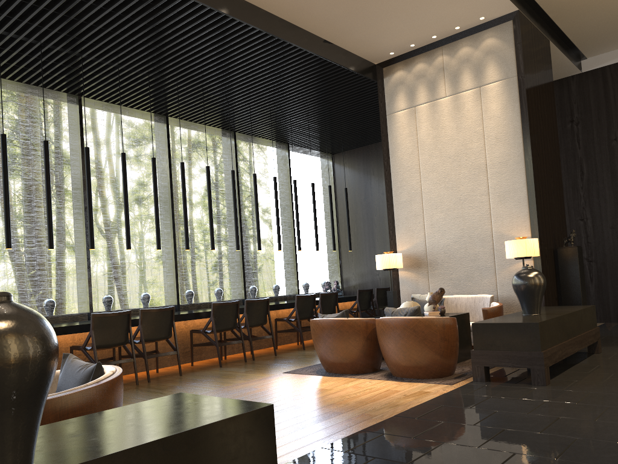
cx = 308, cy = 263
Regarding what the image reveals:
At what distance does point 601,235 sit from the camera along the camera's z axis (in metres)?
8.79

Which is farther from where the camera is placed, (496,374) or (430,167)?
(430,167)

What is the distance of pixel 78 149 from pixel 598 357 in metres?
7.22

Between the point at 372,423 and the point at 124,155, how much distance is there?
16.5 ft

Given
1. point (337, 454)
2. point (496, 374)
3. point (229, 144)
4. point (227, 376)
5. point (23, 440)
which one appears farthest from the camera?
point (229, 144)

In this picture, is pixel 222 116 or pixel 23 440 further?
pixel 222 116

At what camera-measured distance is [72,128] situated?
7734mm

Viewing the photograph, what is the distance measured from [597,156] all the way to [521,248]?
12.4 feet

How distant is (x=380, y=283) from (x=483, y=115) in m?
5.23

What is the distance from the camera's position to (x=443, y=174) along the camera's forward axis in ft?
24.1

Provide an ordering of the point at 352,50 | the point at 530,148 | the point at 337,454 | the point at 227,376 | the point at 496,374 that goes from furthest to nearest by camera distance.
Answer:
the point at 352,50 → the point at 530,148 → the point at 227,376 → the point at 496,374 → the point at 337,454

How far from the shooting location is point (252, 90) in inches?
316

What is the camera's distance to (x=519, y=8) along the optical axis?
262 inches

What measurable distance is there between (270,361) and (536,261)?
141 inches

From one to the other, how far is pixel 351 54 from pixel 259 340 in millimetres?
4494

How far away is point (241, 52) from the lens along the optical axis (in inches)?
267

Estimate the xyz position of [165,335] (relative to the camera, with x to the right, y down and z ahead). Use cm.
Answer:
(-170, 84, 632)

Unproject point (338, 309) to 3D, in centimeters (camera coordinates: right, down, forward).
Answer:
(48, 76, 883)

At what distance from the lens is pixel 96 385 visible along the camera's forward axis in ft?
7.99

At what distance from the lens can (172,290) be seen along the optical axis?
8.85m

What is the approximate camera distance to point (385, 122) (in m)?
7.93

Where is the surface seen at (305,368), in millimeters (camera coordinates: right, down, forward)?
(-45, 1210, 6192)

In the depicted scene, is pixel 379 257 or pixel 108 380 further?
pixel 379 257
